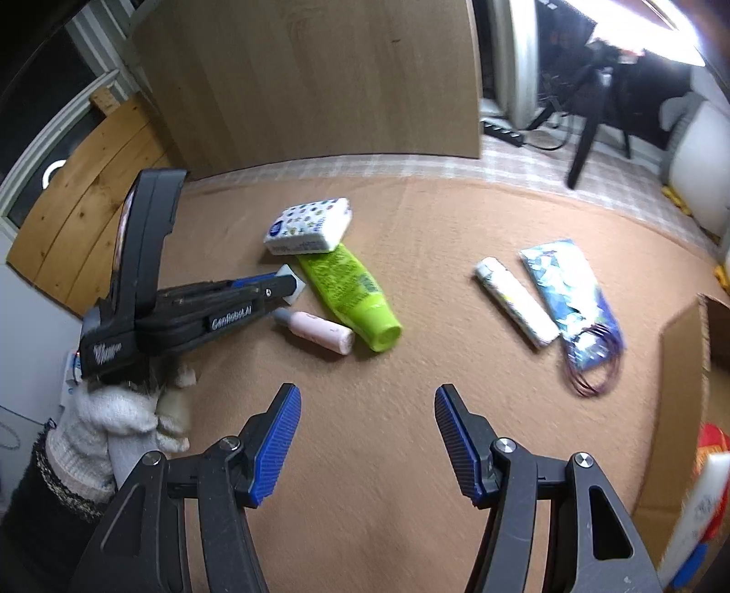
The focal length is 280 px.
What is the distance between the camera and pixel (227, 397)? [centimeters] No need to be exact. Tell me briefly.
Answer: In this image, the depth of pixel (227, 397) is roughly 23 cm.
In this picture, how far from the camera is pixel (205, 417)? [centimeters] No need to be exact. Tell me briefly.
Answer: Seen from the camera, pixel (205, 417) lies at a depth of 23 cm.
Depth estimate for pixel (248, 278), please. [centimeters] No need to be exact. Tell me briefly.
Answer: In this image, the depth of pixel (248, 278) is roughly 22 cm.
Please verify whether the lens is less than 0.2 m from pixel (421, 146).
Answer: No.
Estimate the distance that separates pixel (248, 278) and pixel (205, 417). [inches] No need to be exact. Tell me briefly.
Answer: The distance from pixel (248, 278) to pixel (205, 417) is 6 in.
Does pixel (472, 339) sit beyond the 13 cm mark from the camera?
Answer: Yes.
